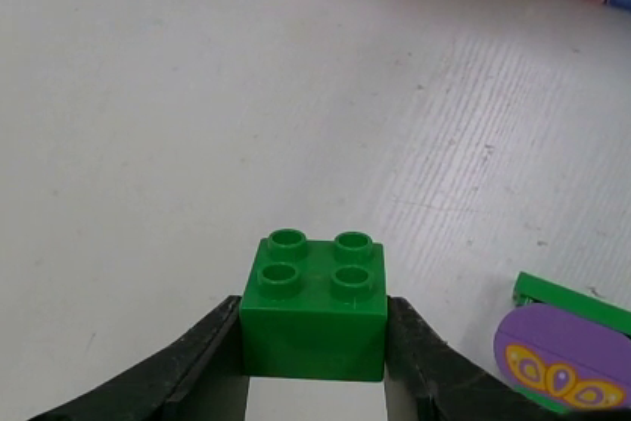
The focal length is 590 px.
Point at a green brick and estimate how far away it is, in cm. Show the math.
Pixel: (313, 300)
Opposite edges: (241, 301), (386, 307)
Size in pixels = √((386 - 241)² + (307 - 301)²) = 145 px
Actual size ≈ 3.2 cm
Depth = focal length × actual size / size in pixels = 590 × 3.2 / 145 = 13.0 cm
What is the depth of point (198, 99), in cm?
36.3
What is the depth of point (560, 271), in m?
0.290
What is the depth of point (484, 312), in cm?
29.5
